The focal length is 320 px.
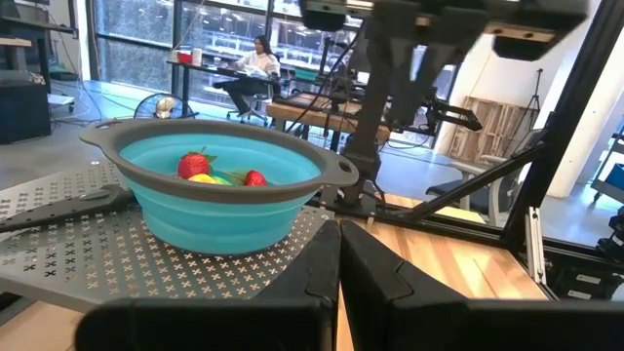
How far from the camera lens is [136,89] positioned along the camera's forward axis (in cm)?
420.0

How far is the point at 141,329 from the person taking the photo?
0.113 feet

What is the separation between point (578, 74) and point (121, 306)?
742 millimetres

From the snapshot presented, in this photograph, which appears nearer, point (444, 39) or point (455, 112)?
point (444, 39)

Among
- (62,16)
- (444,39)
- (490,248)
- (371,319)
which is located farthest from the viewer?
(62,16)

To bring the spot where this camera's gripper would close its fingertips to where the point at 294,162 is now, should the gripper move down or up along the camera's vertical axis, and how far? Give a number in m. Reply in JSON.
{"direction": "up", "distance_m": 0.038}

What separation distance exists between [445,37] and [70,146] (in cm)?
343.3

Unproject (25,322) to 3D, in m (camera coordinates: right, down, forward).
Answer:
(-0.302, 0.151, 0.328)

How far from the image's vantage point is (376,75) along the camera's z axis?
21.17 inches

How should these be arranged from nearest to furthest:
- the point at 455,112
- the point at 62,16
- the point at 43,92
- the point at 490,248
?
the point at 490,248 < the point at 455,112 < the point at 43,92 < the point at 62,16

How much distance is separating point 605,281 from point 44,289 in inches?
36.53

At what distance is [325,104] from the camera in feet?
6.798

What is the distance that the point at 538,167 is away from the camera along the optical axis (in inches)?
24.15

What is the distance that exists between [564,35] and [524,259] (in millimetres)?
563

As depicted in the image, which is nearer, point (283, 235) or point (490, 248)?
point (283, 235)

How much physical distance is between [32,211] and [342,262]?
307 mm

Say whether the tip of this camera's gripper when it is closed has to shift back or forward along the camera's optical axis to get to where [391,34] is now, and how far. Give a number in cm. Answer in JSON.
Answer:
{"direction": "forward", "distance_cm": 10.1}

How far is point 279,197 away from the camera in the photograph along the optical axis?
23.1 cm

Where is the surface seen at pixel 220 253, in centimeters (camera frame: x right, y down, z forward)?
(-7.4, 5.9, 25.1)

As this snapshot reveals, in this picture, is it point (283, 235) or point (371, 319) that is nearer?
point (371, 319)

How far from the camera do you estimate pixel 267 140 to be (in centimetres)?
38.9

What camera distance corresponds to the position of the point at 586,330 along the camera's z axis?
3.5 centimetres

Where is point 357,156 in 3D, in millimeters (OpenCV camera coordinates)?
(87, -44, 637)

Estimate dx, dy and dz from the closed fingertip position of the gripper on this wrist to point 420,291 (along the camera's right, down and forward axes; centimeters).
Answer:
(1.0, 0.2, -5.0)

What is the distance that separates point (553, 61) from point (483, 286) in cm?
424.1

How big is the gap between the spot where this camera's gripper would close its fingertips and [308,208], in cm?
28.2

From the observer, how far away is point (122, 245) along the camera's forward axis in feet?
0.853
